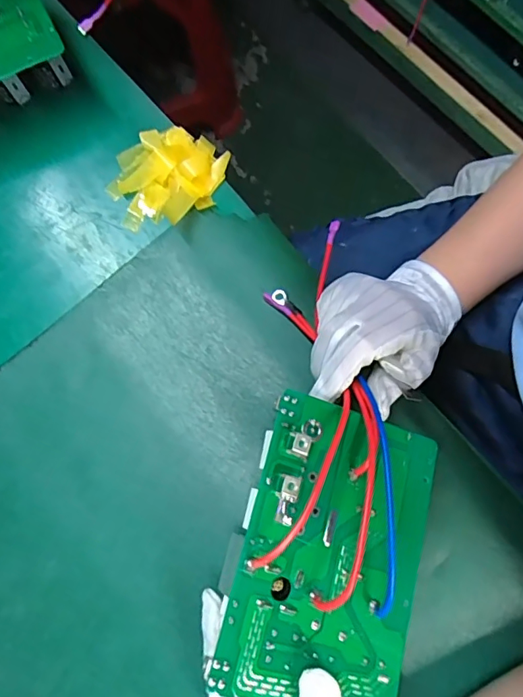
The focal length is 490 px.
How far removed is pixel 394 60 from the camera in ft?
3.483

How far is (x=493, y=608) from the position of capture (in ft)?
1.107

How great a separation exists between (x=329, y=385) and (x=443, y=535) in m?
0.145

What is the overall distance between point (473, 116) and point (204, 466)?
1055 mm

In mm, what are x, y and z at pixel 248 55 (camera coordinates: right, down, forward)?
(-31, -702, 1183)

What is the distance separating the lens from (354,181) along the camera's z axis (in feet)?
3.915

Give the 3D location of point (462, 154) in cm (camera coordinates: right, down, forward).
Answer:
(48.9, -47.1, 119.8)

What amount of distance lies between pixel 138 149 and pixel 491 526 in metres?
0.389

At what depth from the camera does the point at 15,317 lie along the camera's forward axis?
37.8 cm

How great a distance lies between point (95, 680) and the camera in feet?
1.088

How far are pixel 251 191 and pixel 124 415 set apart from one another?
886 mm

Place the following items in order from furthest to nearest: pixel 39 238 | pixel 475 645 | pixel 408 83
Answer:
pixel 408 83 > pixel 39 238 > pixel 475 645

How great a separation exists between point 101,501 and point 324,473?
0.169 meters

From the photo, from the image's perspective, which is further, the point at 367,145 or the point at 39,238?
the point at 367,145

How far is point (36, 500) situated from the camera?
1.157 ft

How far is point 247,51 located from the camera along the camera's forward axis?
1184 millimetres

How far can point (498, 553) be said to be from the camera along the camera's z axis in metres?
0.345

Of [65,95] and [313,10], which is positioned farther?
[313,10]

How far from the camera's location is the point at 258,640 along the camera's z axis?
25.6 centimetres

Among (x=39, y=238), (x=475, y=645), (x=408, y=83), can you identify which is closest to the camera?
(x=475, y=645)

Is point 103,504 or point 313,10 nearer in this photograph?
point 103,504

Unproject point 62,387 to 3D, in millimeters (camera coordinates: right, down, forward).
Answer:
(-149, 29, 369)

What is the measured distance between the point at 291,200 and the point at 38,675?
1.025 m
